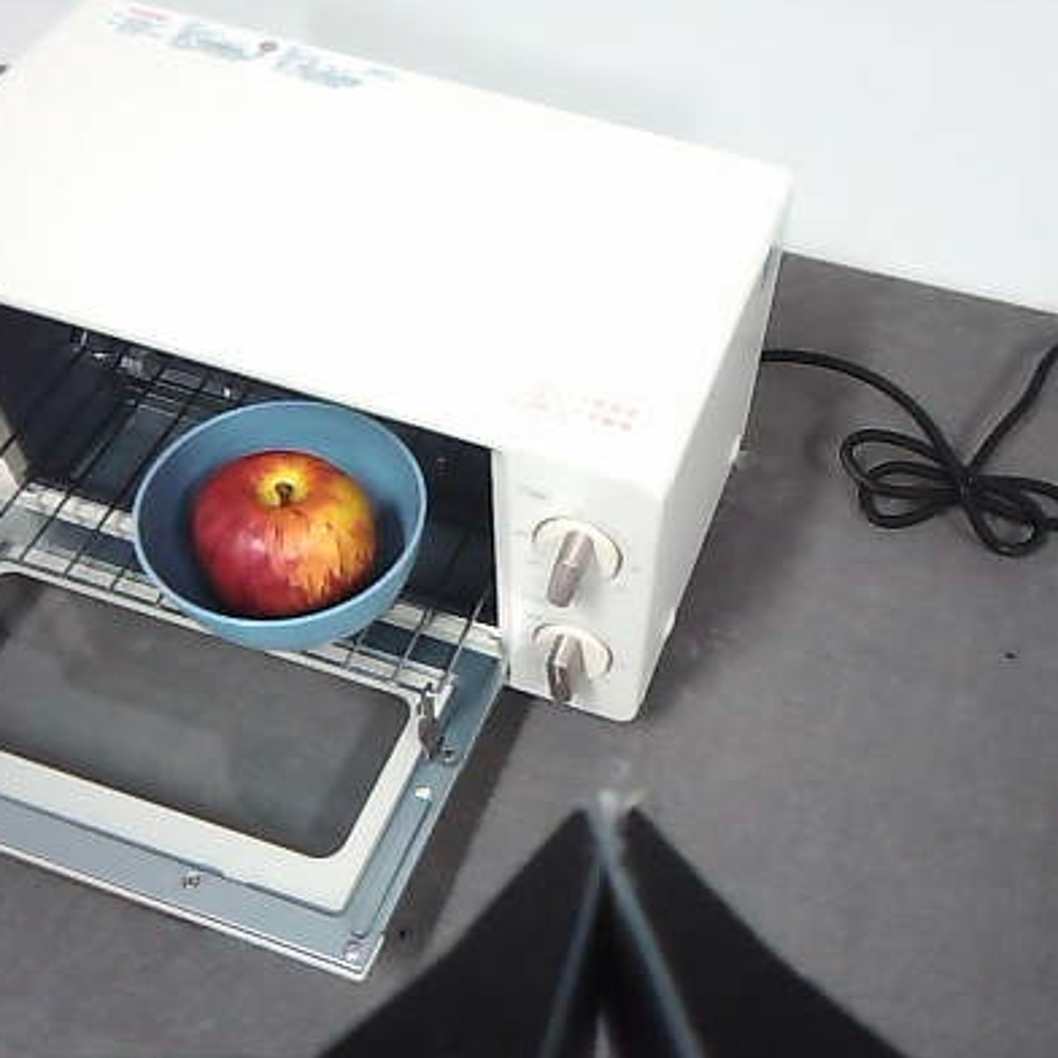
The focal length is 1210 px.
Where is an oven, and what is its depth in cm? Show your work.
Pixel: (184, 222)
Endpoints: (136, 898), (355, 60)
Size in pixels = sqrt((355 - 136)^2 + (898 - 60)^2) = 866 px
Physical size ≈ 39.2 cm
Distance from the camera = focal length * physical size / size in pixels = 1210 * 39.2 / 866 = 54.8 cm
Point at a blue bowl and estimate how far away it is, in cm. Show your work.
Pixel: (363, 446)
Endpoints: (133, 526), (422, 526)
Size in pixels = 422 - 133 = 289 px
Physical size ≈ 11.9 cm
Distance from the camera = focal length * physical size / size in pixels = 1210 * 11.9 / 289 = 49.8 cm
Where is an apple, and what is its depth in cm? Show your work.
Pixel: (284, 541)
Endpoints: (192, 534), (373, 534)
Size in pixels = 373 - 192 = 181 px
Physical size ≈ 7.2 cm
Distance from the camera = focal length * physical size / size in pixels = 1210 * 7.2 / 181 = 48.1 cm
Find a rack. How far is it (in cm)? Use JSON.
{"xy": [52, 514], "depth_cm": 61.3}
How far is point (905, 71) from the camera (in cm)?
72.0
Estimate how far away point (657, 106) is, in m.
0.783
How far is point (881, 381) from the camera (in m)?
0.728
